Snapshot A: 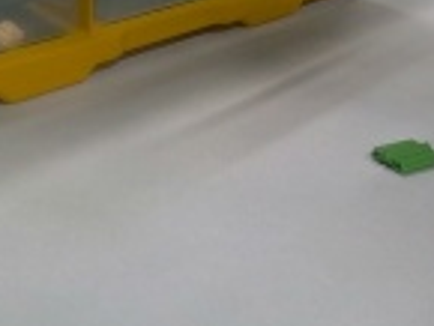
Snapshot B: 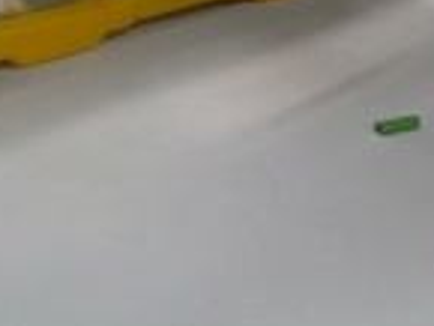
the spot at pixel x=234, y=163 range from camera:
11.5 in
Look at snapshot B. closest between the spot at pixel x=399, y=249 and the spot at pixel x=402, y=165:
The spot at pixel x=399, y=249
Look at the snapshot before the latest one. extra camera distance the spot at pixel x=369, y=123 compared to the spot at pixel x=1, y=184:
3.2 in
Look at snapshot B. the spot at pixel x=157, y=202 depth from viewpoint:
10.3 in
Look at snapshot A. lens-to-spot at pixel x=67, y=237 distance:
10.0 in
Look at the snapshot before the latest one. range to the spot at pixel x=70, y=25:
13.9 in
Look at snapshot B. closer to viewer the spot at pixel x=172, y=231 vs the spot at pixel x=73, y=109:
The spot at pixel x=172, y=231
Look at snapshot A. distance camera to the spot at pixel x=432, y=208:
11.8 in
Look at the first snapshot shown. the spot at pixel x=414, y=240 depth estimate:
11.0 in
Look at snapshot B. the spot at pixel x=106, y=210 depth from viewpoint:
10.0 in
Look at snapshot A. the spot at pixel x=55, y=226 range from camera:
10.2 in
